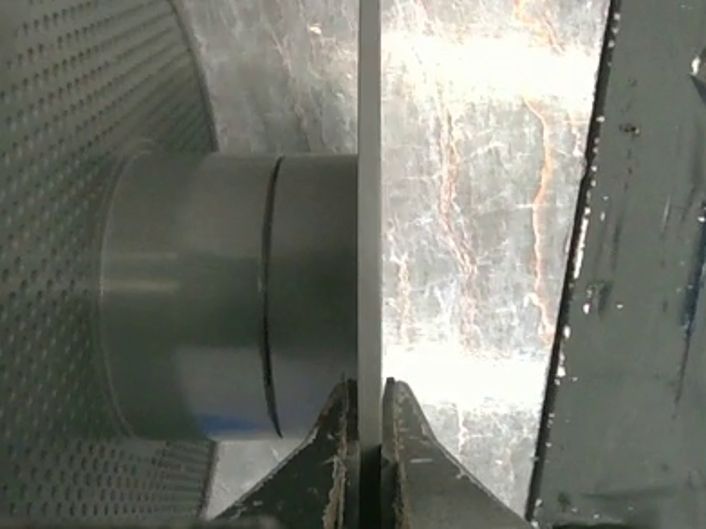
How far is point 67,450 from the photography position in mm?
152

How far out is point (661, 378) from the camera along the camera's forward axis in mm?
324

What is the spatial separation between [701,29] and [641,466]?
202 mm

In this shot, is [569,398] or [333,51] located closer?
[333,51]

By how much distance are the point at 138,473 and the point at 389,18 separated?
0.689ft

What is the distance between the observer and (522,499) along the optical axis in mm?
326

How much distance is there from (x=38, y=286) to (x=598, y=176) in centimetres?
24.7

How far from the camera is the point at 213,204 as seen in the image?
177mm

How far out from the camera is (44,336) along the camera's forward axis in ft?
0.480

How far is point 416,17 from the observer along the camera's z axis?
303 mm

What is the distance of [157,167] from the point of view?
18.6cm

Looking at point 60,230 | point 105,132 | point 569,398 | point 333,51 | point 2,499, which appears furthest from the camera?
point 569,398

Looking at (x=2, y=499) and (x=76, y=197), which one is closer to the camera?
(x=2, y=499)

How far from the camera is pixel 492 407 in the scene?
0.321 m

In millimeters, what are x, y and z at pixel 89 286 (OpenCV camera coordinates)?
(-60, 5, 165)

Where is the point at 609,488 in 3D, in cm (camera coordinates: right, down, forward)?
(12.2, 10.7, 32.6)

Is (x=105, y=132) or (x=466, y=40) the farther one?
(x=466, y=40)

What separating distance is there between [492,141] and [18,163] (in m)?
0.214

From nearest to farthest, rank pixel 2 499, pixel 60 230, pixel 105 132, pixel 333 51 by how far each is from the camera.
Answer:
1. pixel 2 499
2. pixel 60 230
3. pixel 105 132
4. pixel 333 51

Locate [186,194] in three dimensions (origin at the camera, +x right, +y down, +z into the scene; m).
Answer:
(-0.041, -0.017, 0.179)

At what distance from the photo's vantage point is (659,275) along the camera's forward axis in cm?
32.0

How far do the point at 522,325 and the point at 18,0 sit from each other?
24.1 cm

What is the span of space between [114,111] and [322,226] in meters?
0.060
